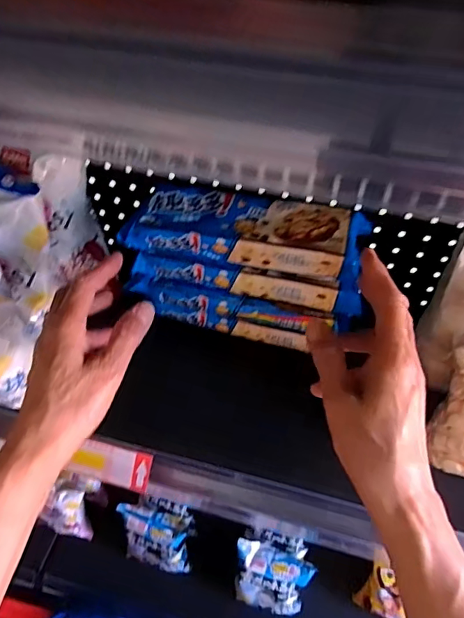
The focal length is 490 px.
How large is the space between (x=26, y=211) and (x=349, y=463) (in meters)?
0.348

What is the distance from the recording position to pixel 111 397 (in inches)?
13.42

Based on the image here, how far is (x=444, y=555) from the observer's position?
0.935ft

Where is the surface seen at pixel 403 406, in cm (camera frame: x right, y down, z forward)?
(10.7, 6.1, 30.5)

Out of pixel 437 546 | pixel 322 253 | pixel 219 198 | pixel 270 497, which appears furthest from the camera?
pixel 270 497

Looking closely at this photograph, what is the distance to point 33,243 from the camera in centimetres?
45.5

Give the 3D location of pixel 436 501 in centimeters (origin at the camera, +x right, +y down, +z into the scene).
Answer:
(12.9, 12.1, 30.8)

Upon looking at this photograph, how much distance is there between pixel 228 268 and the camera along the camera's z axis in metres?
0.477

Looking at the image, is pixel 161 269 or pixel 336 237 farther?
pixel 161 269

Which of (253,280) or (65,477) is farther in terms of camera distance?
(65,477)

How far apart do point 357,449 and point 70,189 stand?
37.8cm

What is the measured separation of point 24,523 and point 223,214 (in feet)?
1.000

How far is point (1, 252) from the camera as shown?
0.447m

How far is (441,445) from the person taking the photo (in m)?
0.437

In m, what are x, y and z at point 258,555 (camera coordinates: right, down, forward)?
(0.045, 0.421, 0.833)

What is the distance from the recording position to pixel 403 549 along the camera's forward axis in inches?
11.40

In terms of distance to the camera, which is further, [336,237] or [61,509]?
[61,509]

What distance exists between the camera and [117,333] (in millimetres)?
352

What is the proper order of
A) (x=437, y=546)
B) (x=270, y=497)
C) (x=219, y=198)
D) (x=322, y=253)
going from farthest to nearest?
(x=270, y=497) > (x=219, y=198) > (x=322, y=253) > (x=437, y=546)

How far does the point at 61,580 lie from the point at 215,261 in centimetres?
80.5

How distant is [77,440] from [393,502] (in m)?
0.203

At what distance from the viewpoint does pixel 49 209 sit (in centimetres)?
49.6

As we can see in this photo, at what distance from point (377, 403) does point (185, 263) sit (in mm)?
247
